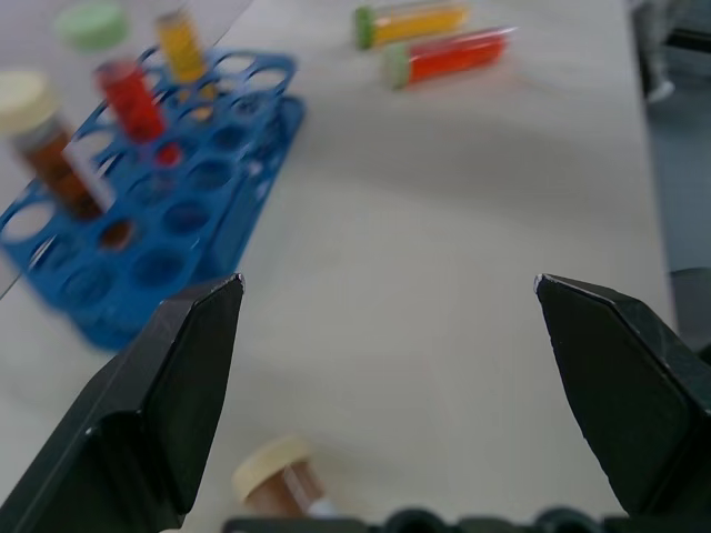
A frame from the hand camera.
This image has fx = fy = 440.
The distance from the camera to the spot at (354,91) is 386 mm.
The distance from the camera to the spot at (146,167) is 274 mm.
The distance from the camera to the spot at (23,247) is 243 mm.
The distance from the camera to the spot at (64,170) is 223 mm.
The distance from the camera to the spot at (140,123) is 277 mm.
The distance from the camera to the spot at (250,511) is 201 mm.
